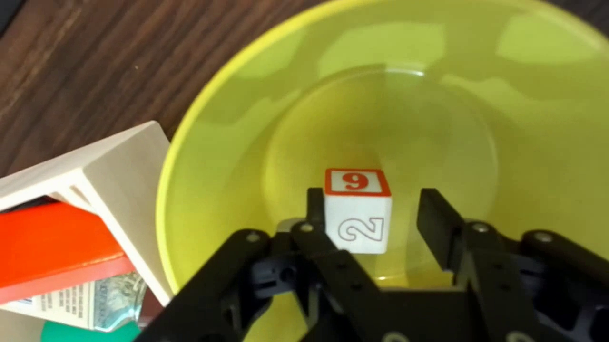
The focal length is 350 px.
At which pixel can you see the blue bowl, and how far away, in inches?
No blue bowl visible
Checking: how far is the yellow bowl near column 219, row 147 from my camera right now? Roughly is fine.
5 in
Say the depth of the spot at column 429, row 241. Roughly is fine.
6 in
